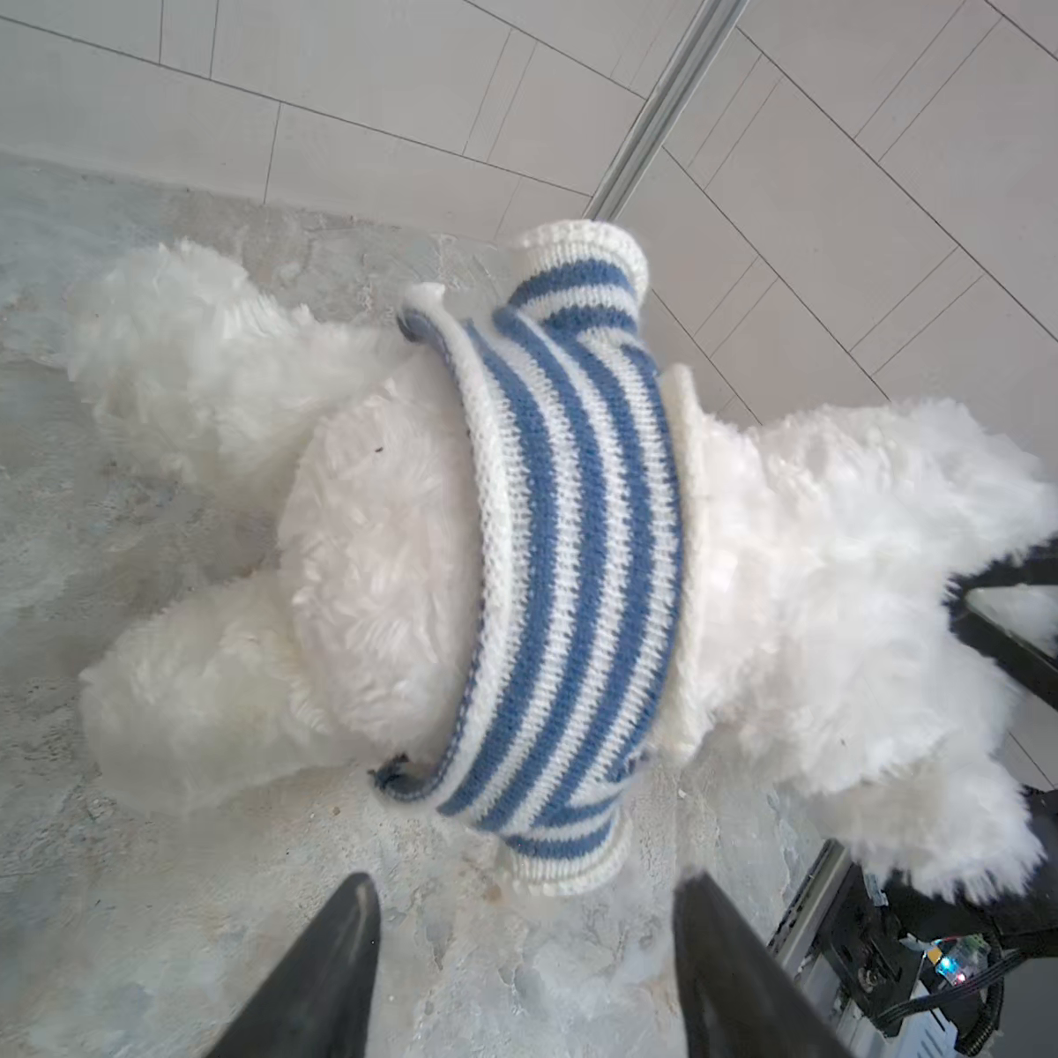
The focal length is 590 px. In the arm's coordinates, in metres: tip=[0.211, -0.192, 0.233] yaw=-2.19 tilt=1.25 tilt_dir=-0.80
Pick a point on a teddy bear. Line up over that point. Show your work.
Teddy bear: pixel (574, 582)
Where the gripper would land: (254, 1049)
Gap right in the image ≈ 0.002 m
Gap up in the image ≈ 0.048 m
Image right, in the arm's axes = (cos(yaw), sin(yaw)) = (cos(-2.19), sin(-2.19)) = (-0.580, -0.814)
Image up, in the arm's axes = (-sin(yaw), cos(yaw)) = (0.814, -0.580)
Move = gap right · image right + gap up · image up = 0.002 · (-0.580, -0.814) + 0.048 · (0.814, -0.580) = (0.038, -0.029) m
Goal = tip + move = (0.211, -0.192) + (0.038, -0.029) = (0.249, -0.221) m
Distance to move = √(0.038² + (-0.029)²) = 0.048 m
Lined up before the move (within 0.02 m)? 0.048 ≥ 0.02, so no
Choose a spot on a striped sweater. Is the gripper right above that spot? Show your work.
Striped sweater: pixel (556, 376)
Where the gripper would land: (254, 1049)
Gap right in the image ≈ -0.010 m, ignoring height (the point only appears right of the landing spot because of the viewpoint)
Gap up in the image ≈ 0.086 m
Image right, in the arm's axes = (cos(yaw), sin(yaw)) = (cos(-2.19), sin(-2.19)) = (-0.580, -0.814)
Image up, in the arm's axes = (-sin(yaw), cos(yaw)) = (0.814, -0.580)
Move = gap right · image right + gap up · image up = -0.010 · (-0.580, -0.814) + 0.086 · (0.814, -0.580) = (0.076, -0.042) m
Goal = tip + move = (0.211, -0.192) + (0.076, -0.042) = (0.287, -0.234) m
Distance to move = √(0.076² + (-0.042)²) = 0.087 m
Lined up (within 0.02 m)? 0.087 ≥ 0.02, so no
